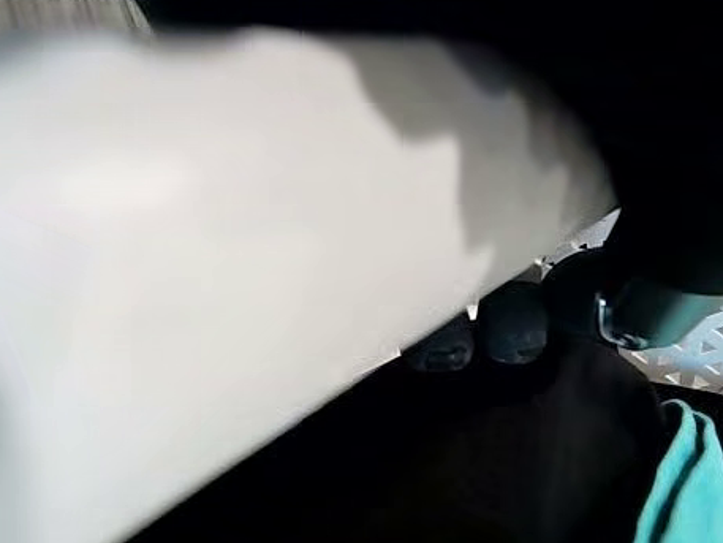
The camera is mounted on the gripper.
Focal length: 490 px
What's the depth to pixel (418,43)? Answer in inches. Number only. 2.5
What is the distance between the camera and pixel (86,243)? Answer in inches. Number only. 2.2
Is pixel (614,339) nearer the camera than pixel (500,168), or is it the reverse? pixel (500,168)
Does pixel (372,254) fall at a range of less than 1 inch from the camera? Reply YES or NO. NO
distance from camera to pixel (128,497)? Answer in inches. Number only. 2.5
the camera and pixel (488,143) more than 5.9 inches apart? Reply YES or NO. NO
